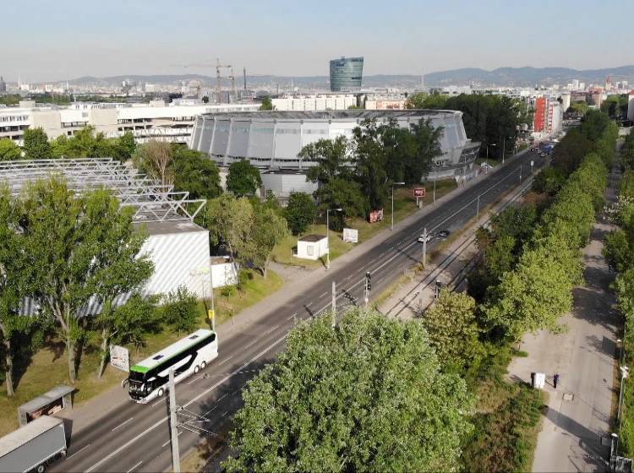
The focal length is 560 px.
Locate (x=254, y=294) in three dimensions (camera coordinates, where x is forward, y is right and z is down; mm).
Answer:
(59531, -6602, 6153)

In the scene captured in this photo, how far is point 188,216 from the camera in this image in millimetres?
61906

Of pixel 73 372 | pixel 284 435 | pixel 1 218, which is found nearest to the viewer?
pixel 284 435

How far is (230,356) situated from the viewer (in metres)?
45.8

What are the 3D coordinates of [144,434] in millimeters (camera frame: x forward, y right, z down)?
(35250, -10824, 12473)

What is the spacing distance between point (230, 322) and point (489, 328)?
2380 centimetres

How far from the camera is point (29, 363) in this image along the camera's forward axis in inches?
1727

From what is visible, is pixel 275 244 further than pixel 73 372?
Yes

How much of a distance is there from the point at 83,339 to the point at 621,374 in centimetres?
4149

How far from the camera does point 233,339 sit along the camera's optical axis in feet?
162

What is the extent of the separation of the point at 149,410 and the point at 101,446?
14.4ft

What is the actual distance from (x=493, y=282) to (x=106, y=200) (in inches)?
1367

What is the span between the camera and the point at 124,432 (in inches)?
1398

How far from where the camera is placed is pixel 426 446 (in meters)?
25.9

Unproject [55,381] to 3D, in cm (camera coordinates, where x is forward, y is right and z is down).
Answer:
(4150, -1938, 1074)

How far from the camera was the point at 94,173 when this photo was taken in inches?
3110

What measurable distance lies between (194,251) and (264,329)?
10.9 meters

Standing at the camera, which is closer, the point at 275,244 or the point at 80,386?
the point at 80,386

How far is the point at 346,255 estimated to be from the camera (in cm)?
7481

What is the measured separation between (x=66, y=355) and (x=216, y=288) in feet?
58.3

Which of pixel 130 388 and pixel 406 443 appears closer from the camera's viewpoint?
pixel 406 443

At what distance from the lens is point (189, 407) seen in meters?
38.2

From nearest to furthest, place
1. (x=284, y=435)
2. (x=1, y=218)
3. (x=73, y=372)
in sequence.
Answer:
1. (x=284, y=435)
2. (x=1, y=218)
3. (x=73, y=372)
